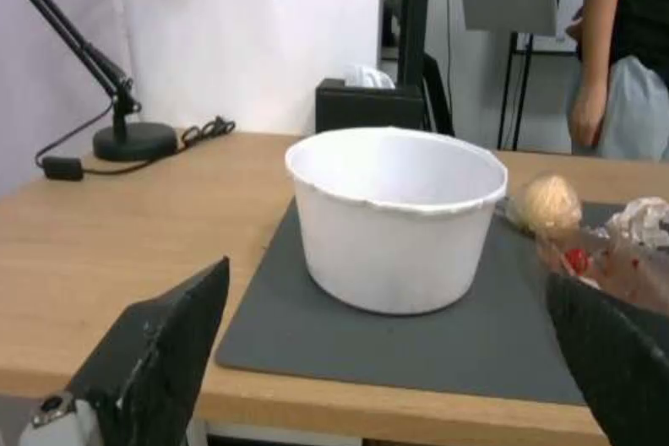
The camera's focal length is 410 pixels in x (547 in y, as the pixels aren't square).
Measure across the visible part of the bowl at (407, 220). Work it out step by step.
True span ≈ 18.2 cm
Opposite edges: (298, 220), (491, 220)
Apparent span = 491 - 298 = 193 px
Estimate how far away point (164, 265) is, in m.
0.461
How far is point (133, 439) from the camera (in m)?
0.079
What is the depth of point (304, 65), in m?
0.869
